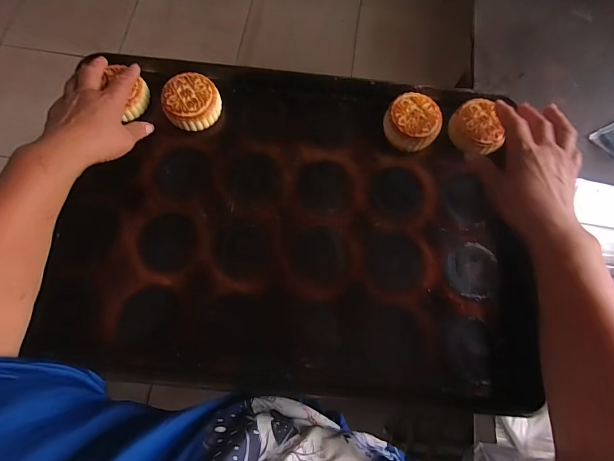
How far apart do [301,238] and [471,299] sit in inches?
8.66

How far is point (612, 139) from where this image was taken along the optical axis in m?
0.778

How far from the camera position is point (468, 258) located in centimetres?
40.1

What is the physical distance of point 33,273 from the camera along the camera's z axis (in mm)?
292

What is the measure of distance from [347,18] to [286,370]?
199.7 cm

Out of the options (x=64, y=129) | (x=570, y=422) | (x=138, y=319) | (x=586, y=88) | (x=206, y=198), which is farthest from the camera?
(x=586, y=88)

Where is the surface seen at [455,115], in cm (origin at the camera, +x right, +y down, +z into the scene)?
(20.3, -15.7, 43.4)

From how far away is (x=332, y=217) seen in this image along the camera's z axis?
1.341 feet

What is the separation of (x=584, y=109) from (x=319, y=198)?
2.737 feet

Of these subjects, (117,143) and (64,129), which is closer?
(64,129)

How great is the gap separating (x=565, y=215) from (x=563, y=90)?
2.466ft

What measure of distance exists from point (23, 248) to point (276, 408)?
12.56 inches

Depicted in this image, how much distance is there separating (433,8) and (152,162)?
6.828 feet

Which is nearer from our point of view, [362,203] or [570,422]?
[570,422]

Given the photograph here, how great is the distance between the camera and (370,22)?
5.935 ft

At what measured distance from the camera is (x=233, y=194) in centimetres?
41.0

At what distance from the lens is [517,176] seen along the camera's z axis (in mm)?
334

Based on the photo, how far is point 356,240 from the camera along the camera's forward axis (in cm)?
40.0

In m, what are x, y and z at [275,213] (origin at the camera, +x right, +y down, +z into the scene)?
(-0.041, -0.021, 0.407)

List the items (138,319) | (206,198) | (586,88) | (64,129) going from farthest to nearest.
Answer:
(586,88)
(206,198)
(138,319)
(64,129)

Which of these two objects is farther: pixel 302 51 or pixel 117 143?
pixel 302 51

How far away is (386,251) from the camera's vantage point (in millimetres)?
398

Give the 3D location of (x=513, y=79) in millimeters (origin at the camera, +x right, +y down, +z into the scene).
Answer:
(534, -392, 823)
